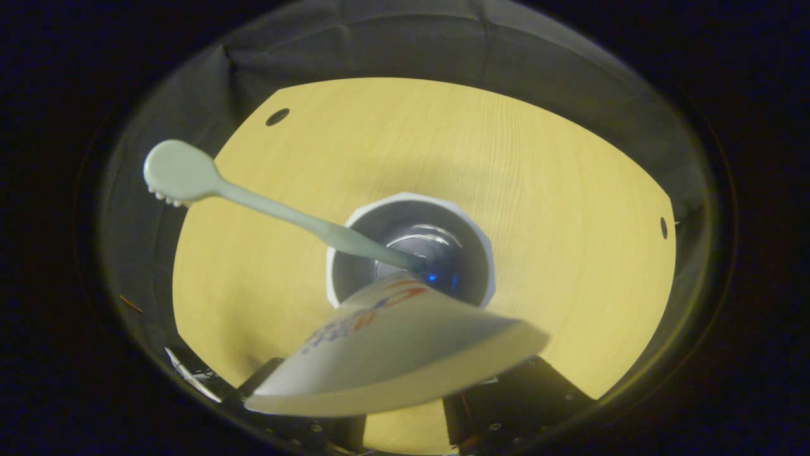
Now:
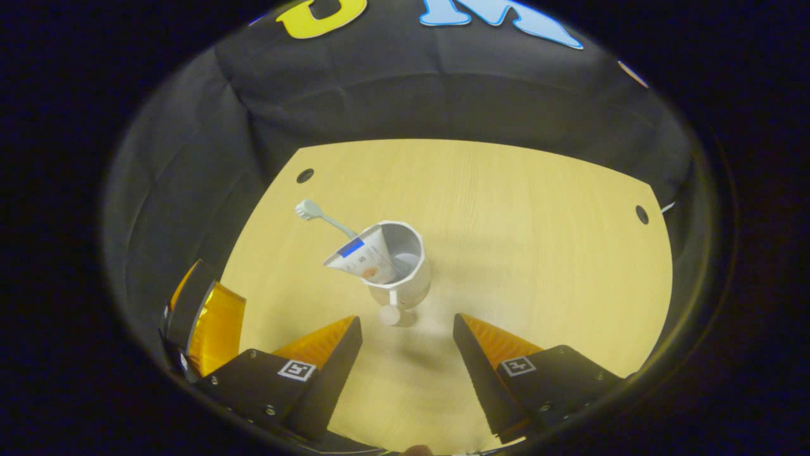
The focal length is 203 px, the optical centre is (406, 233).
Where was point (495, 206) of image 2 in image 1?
[543, 185]
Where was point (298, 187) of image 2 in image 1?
[267, 129]
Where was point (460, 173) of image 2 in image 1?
[496, 130]
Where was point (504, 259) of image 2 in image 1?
[549, 263]
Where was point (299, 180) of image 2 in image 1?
[269, 121]
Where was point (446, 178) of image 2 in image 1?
[477, 134]
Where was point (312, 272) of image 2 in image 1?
[270, 257]
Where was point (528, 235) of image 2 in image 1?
[576, 234]
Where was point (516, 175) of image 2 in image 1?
[563, 151]
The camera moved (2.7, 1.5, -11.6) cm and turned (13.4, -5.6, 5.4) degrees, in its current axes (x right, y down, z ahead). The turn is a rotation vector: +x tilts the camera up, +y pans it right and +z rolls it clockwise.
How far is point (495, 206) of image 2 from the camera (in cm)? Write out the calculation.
Match in image 1: (543, 185)
Lens distortion: too large to triangulate
Depth by eye ≈ 29.9 cm
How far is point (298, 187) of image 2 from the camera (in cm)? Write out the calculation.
Match in image 1: (267, 129)
Lens distortion: too large to triangulate
Depth by eye ≈ 42.5 cm
